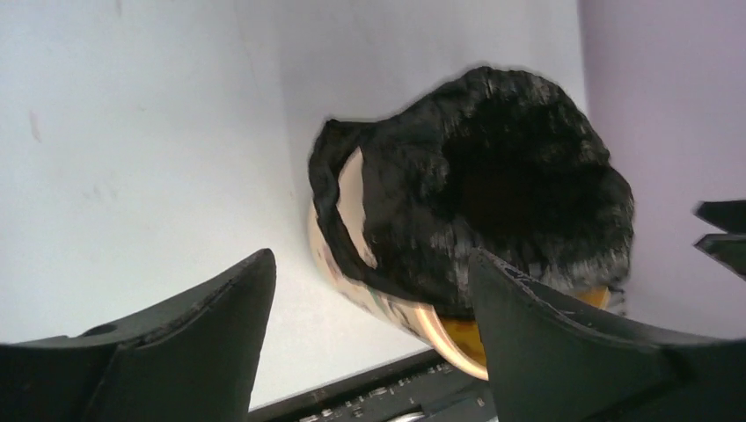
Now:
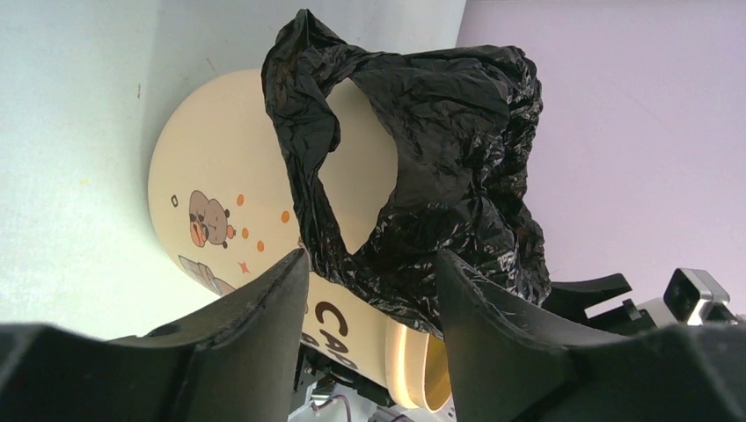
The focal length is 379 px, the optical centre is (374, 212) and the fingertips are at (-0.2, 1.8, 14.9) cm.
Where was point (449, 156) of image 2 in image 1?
[395, 185]
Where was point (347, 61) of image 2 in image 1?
[362, 139]
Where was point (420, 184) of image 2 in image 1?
[379, 211]
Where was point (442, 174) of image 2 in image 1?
[388, 199]
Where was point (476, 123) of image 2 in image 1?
[417, 155]
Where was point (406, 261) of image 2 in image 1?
[396, 262]
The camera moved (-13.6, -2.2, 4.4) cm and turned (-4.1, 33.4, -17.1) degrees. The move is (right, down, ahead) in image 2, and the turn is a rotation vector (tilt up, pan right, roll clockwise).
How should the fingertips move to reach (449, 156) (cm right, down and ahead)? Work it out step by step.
Match in image 1: (395, 185)
Lens distortion: small
With the camera's turn undone = (395, 185) rotated by (4.1, -33.4, 17.1) degrees = (170, 123)
Disparity in x = 170 - 449 = -279 px
Pixels from centre = 170 - 374 = -204 px
Depth = (focal length * move right - pixels from centre * move ahead) / disparity = (379 * (-13.6) - (-204) * 4.4) / (-279) = (-5154.4 - (-897.6)) / (-279) = -4256.8 / (-279) = 15.3 cm
Right of the camera = (x - centre x) * depth / focal length = (449 - 374) * 15.3 / 379 = 3.0 cm
Down from the camera = (y - centre y) * depth / focal length = (156 - 212) * 15.3 / 379 = -2.3 cm
Offset = (right, down, depth) - fingertips = (3.0, -2.3, 15.3) - (-0.2, 1.8, 14.9) = (3.2, -4.1, 0.4) cm
Between the fingers? no
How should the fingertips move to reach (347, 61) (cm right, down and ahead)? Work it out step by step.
Match in image 1: (362, 139)
Lens distortion: small
With the camera's turn undone = (362, 139) rotated by (4.1, -33.4, 17.1) degrees = (143, 54)
Disparity in x = 143 - 347 = -204 px
Pixels from centre = 143 - 374 = -231 px
Depth = (focal length * move right - pixels from centre * move ahead) / disparity = (379 * (-13.6) - (-231) * 4.4) / (-204) = (-5154.4 - (-1016.4)) / (-204) = -4138 / (-204) = 20.3 cm
Right of the camera = (x - centre x) * depth / focal length = (347 - 374) * 20.3 / 379 = -1.4 cm
Down from the camera = (y - centre y) * depth / focal length = (61 - 212) * 20.3 / 379 = -8.1 cm
Offset = (right, down, depth) - fingertips = (-1.4, -8.1, 20.3) - (-0.2, 1.8, 14.9) = (-1.2, -9.9, 5.4) cm
Between the fingers? no
